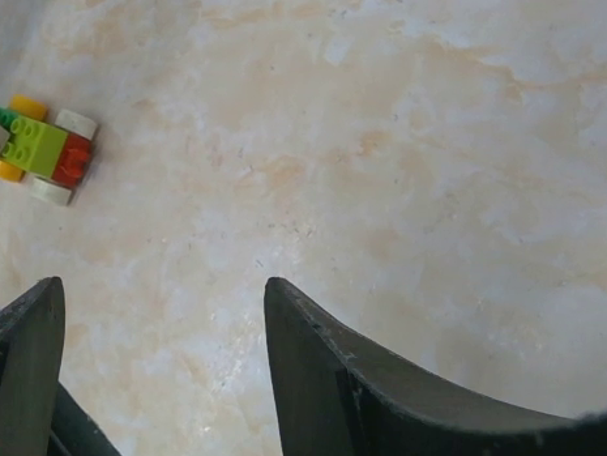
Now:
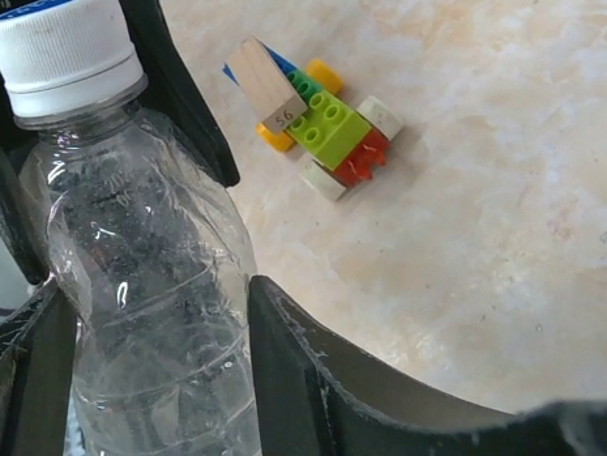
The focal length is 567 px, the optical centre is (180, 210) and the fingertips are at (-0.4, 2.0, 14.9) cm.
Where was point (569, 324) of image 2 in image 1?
[239, 223]
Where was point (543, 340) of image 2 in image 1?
[228, 243]
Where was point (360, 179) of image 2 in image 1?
[77, 178]
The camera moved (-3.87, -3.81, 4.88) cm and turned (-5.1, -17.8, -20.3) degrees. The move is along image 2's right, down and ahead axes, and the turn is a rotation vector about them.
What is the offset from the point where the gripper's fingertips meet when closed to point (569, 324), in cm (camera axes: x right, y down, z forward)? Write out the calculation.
Match in image 1: (239, 223)
Lens distortion: small
Corrected for the turn = (239, 223) rotated by (5.1, 17.8, 20.3) degrees = (426, 226)
Disparity in x = 426 − 569 = -143 px
Pixels from centre = 426 − 180 = 246 px
Depth = (focal length × move right − pixels from centre × move ahead) ÷ disparity = (567 × (-3.87) − 246 × 4.88) ÷ (-143) = (-2194.29 − 1200.48) ÷ (-143) = -3394.77 ÷ (-143) = 23.7 cm
Right of the camera ≈ 16.5 cm
Down from the camera ≈ 4.8 cm
Offset = (right, down, depth) − fingertips = (16.5, 4.8, 23.7) − (-0.4, 2.0, 14.9) = (16.9, 2.8, 8.8) cm
Would the fingertips close on that exact spot? no
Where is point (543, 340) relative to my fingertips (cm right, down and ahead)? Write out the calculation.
Match in image 1: (228, 243)
Lens distortion: small
Corrected for the turn = (228, 243) rotated by (5.1, 17.8, 20.3) degrees = (405, 242)
Disparity in x = 405 − 543 = -138 px
Pixels from centre = 405 − 180 = 225 px
Depth = (focal length × move right − pixels from centre × move ahead) ÷ disparity = (567 × (-3.87) − 225 × 4.88) ÷ (-138) = (-2194.29 − 1098) ÷ (-138) = -3292.29 ÷ (-138) = 23.9 cm
Right of the camera ≈ 15.6 cm
Down from the camera ≈ 5.5 cm
Offset = (right, down, depth) − fingertips = (15.6, 5.5, 23.9) − (-0.4, 2.0, 14.9) = (16.0, 3.5, 9.0) cm
Would the fingertips close on that exact spot? no
